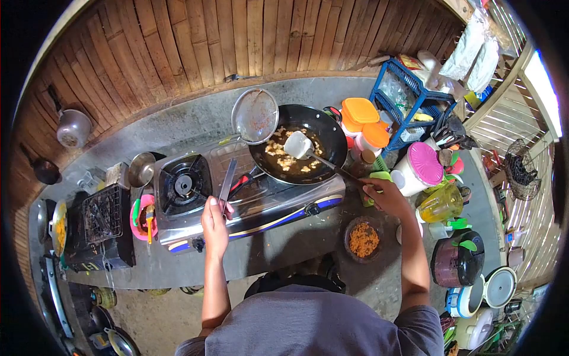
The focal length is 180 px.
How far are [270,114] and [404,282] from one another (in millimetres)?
566

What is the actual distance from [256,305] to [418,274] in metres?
0.34

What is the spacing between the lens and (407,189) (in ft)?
2.52

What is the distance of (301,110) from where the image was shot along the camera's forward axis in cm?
64.9

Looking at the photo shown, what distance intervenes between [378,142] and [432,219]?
473 millimetres

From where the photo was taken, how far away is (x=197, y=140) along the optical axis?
755mm

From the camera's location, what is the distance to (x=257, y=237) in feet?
2.16

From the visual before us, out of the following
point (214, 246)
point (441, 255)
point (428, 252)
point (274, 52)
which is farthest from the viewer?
point (428, 252)

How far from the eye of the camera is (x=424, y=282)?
275mm

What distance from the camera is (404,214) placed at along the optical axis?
12.84 inches

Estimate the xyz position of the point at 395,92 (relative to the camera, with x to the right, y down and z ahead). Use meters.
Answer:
(0.513, -0.427, 0.673)

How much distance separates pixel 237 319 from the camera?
200 millimetres

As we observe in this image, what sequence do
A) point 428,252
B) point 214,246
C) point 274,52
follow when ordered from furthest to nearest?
point 428,252, point 274,52, point 214,246

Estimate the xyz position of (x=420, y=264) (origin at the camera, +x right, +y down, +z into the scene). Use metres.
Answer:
(0.290, 0.178, 0.289)

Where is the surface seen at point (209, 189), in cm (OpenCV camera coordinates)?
(-26.7, 2.2, 58.5)

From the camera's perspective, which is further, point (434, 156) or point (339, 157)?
point (434, 156)

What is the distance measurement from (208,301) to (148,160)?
0.89 m

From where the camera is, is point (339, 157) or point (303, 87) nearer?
point (339, 157)

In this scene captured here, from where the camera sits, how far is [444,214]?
0.55m

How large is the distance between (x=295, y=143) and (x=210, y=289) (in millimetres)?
471

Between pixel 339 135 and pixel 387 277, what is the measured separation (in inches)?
24.27

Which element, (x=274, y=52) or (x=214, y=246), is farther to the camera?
(x=274, y=52)

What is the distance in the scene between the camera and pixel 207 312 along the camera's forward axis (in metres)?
0.29
